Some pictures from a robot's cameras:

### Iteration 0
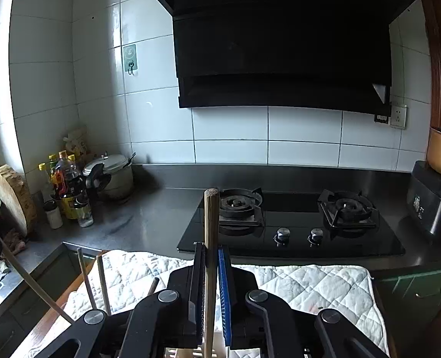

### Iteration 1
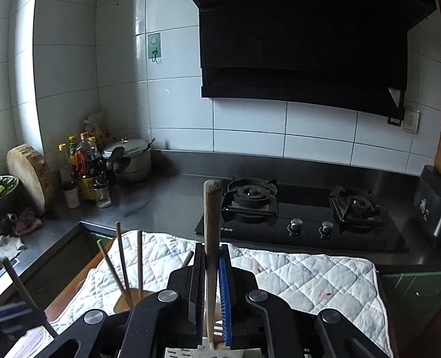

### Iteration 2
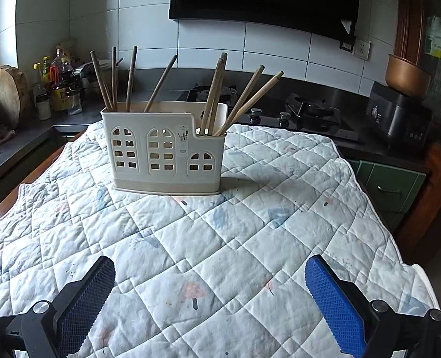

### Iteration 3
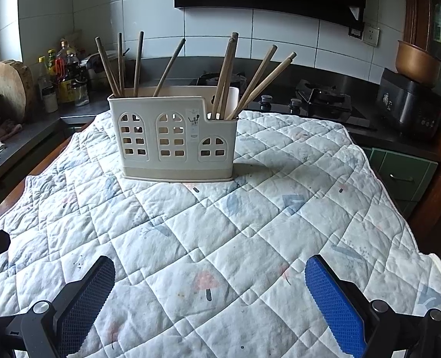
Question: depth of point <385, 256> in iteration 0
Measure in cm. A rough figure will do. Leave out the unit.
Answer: 58

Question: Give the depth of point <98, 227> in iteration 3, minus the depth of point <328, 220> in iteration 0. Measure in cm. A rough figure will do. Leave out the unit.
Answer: -49

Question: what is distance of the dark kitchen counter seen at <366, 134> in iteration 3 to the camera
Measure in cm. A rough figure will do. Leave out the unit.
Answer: 70

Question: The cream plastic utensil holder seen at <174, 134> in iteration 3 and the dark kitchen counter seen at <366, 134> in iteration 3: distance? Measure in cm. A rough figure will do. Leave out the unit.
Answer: 68

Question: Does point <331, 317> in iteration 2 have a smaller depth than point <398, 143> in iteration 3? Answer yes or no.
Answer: Yes

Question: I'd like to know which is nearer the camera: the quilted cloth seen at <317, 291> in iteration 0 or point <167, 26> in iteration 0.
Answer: quilted cloth seen at <317, 291> in iteration 0

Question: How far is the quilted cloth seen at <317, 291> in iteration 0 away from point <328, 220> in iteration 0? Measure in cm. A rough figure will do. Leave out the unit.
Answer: 37

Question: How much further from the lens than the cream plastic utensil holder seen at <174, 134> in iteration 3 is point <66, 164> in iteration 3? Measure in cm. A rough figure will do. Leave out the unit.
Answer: 9

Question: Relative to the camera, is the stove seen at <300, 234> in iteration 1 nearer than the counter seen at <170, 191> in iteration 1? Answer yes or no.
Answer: Yes

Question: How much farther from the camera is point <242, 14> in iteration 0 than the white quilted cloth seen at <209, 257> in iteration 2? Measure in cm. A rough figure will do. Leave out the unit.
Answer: 44

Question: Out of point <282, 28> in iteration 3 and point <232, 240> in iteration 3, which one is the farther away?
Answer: point <282, 28> in iteration 3

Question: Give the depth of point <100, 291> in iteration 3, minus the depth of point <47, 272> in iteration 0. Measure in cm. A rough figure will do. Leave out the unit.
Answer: -53

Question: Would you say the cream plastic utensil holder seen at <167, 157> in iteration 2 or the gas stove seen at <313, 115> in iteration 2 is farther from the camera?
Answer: gas stove

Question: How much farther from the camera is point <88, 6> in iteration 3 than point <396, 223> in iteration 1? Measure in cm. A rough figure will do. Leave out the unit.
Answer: 16

